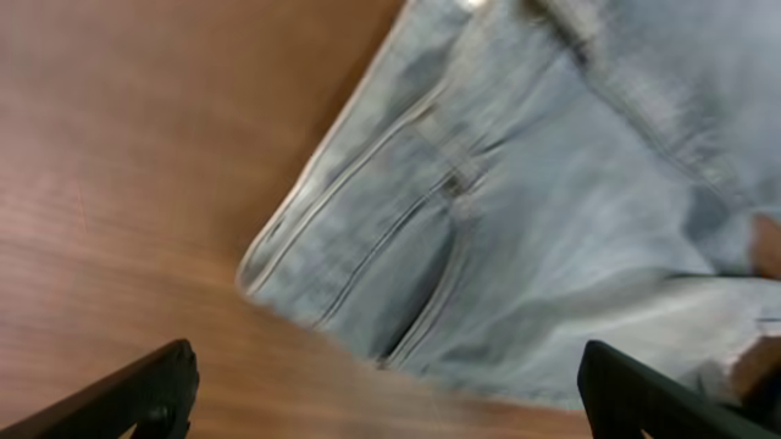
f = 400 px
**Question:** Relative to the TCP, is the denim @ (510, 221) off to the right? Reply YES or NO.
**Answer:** YES

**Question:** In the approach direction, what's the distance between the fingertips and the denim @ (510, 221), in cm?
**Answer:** 13.5 cm

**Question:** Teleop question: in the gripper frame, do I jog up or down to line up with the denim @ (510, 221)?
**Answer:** down

